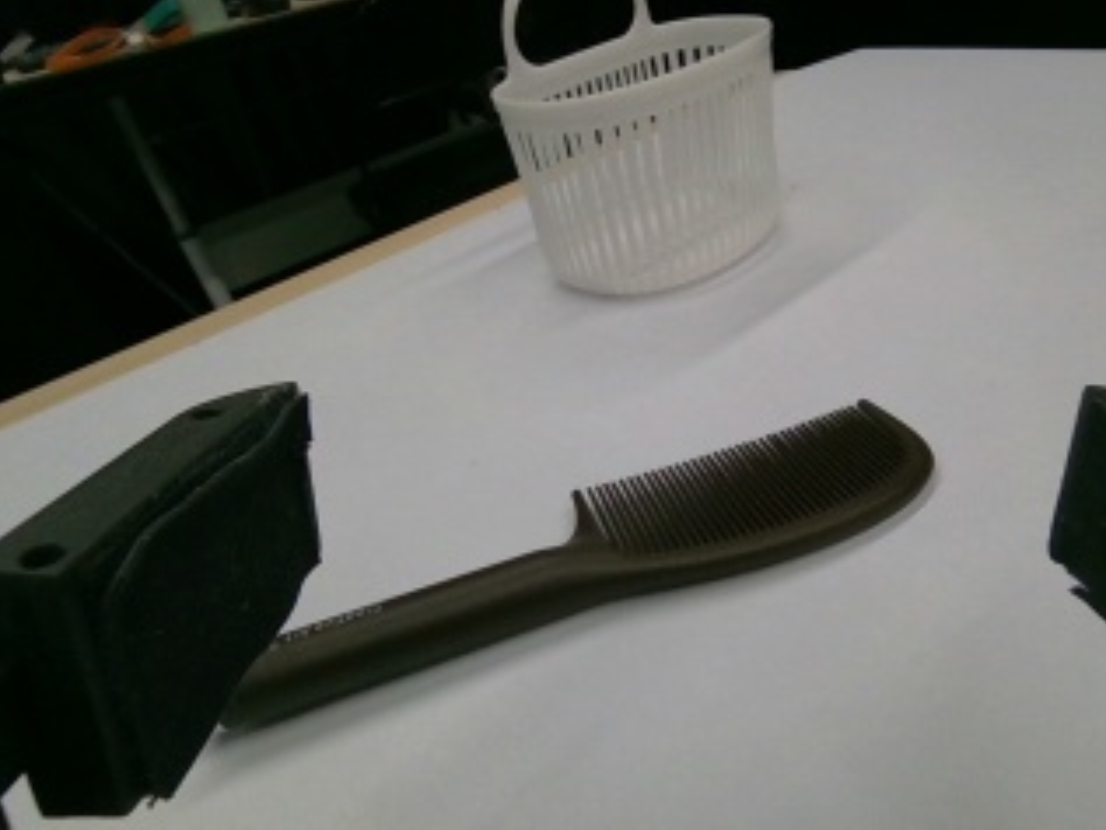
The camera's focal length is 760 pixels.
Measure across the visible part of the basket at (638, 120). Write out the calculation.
True size ≈ 11.9 cm
Opposite edges: (509, 141), (771, 141)
Apparent size = 771 − 509 = 262 px
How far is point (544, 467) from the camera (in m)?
0.26
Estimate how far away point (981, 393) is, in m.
0.25
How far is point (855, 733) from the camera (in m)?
0.17
